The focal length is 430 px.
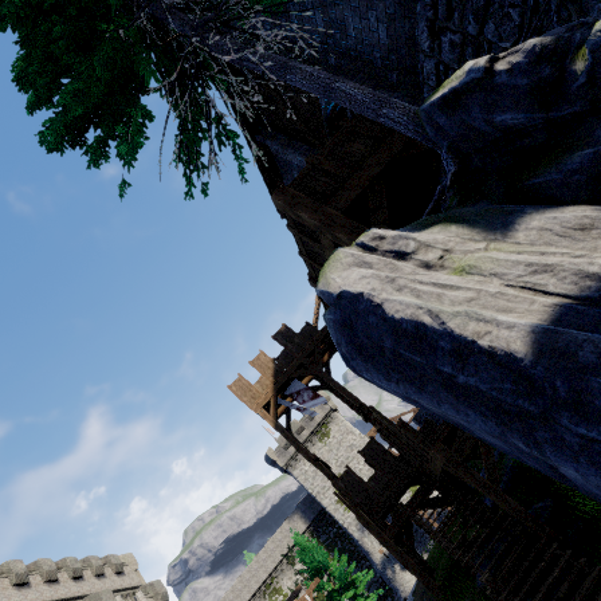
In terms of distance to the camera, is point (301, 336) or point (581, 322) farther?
point (301, 336)

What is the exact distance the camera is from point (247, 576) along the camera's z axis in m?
52.7

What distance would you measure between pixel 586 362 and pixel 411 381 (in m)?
1.25

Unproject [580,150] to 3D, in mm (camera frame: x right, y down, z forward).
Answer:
(1836, -989, 3032)

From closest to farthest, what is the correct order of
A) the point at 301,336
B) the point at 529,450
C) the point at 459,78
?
the point at 529,450, the point at 459,78, the point at 301,336

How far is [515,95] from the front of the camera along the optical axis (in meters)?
3.24

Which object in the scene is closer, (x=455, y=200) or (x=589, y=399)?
(x=589, y=399)

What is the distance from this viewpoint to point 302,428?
5635cm

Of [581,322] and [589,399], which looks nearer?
[589,399]

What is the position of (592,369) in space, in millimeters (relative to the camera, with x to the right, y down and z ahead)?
(1333, 322, 2106)

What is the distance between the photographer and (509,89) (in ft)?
10.6

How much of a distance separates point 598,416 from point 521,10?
18.0ft

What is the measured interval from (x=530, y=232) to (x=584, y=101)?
2.94ft

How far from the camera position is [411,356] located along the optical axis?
299 cm

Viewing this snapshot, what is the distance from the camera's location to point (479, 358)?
253cm

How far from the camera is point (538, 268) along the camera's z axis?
2.74 metres

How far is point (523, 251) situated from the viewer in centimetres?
301

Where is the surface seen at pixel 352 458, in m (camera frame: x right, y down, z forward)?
(6.18, 19.71, 54.12)

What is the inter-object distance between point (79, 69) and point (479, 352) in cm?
686

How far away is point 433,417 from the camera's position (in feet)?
81.2

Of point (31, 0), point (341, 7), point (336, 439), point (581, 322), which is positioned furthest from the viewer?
point (336, 439)

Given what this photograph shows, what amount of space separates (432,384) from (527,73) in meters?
2.25

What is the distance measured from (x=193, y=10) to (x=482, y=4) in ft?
12.8
